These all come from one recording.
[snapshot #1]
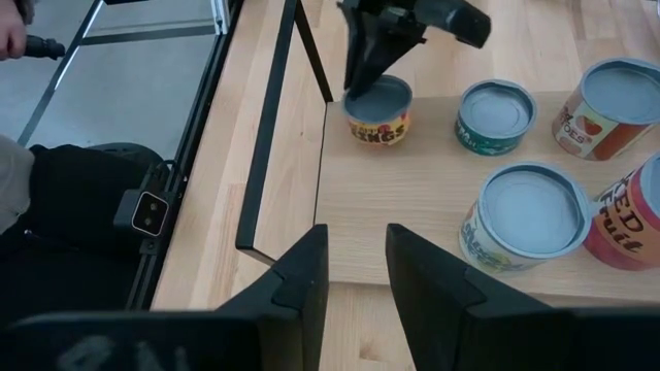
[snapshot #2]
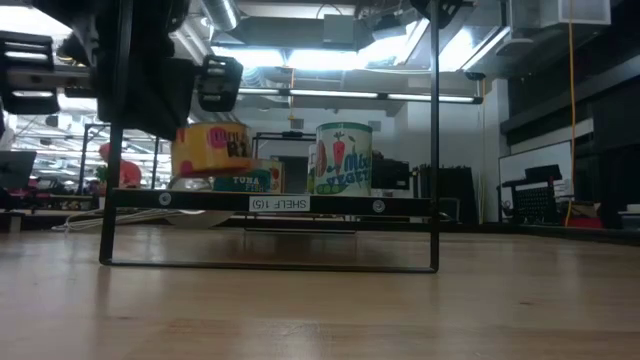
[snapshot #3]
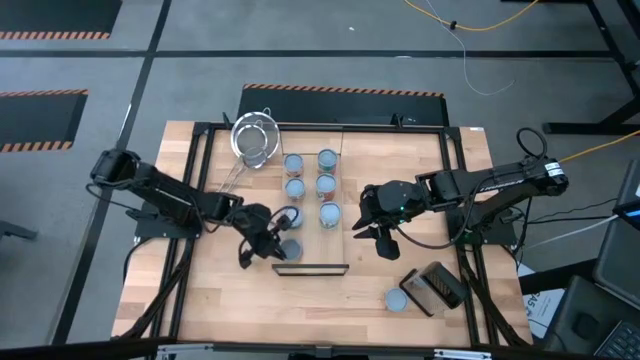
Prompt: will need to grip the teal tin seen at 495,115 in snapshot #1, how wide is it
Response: Roughly 6.3 cm.

